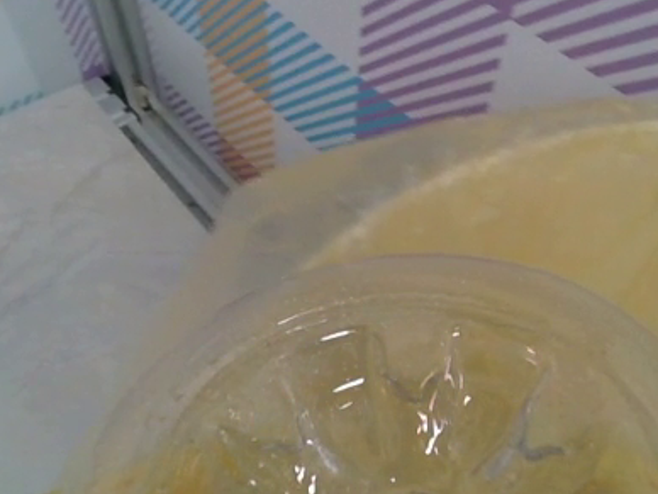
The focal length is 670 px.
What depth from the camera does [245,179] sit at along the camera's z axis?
56.5 cm

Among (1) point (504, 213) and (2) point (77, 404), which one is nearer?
(1) point (504, 213)

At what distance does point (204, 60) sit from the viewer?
53.0 centimetres

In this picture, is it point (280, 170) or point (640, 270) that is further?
point (280, 170)

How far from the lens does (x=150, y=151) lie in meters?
0.559

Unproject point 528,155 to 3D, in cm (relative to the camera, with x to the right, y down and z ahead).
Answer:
(4.9, -2.3, 16.0)

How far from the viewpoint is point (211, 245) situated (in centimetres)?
49.5

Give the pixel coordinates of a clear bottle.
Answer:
(416, 476)

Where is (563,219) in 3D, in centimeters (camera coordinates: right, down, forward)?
(6.4, -0.7, 17.7)

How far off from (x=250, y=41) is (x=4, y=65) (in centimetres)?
24.6

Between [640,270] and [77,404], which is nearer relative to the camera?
[640,270]

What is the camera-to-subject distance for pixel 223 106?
0.551m

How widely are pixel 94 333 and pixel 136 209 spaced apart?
0.106 metres

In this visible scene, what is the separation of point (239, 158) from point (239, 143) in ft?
0.056

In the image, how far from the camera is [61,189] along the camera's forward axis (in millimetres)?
528

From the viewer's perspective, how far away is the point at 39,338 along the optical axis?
454 millimetres

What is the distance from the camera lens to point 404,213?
0.147m

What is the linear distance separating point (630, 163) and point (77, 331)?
1.267 feet
